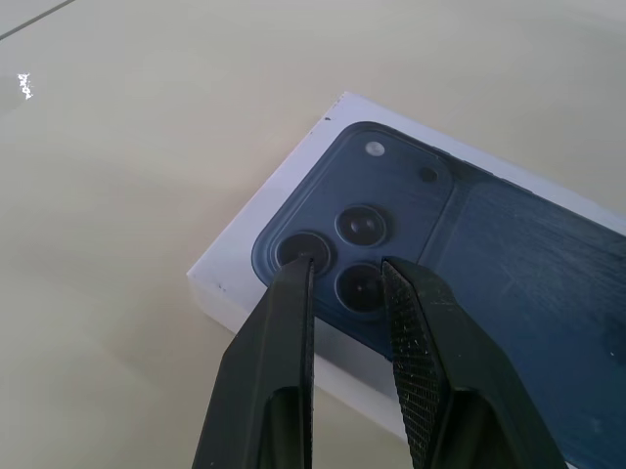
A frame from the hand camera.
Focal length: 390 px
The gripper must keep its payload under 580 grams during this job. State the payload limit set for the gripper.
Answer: 580 grams
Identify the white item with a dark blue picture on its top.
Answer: It is a box that looks like smartphone packaging.
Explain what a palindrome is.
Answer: A palindrome is a word or phrase that reads the same forwards and backwards.
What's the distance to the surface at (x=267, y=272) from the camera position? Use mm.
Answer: Around 108 millimeters.
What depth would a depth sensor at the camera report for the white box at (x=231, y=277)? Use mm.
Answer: That's 108 millimeters.
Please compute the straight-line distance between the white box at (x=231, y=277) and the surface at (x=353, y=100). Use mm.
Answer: I get 84 millimeters.
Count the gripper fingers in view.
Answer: Two fingers
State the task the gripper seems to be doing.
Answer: Picking up a phone box
